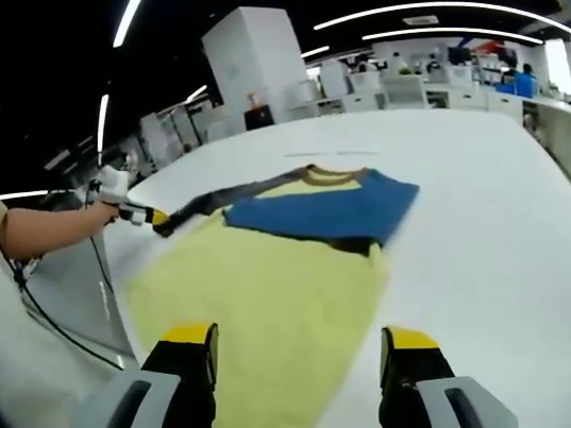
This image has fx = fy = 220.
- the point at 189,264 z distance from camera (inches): 12.2
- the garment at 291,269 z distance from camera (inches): 9.4
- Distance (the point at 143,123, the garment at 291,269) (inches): 225.1
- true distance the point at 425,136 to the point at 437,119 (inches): 9.1
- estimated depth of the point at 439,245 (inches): 7.6
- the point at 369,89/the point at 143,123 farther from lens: point at 143,123
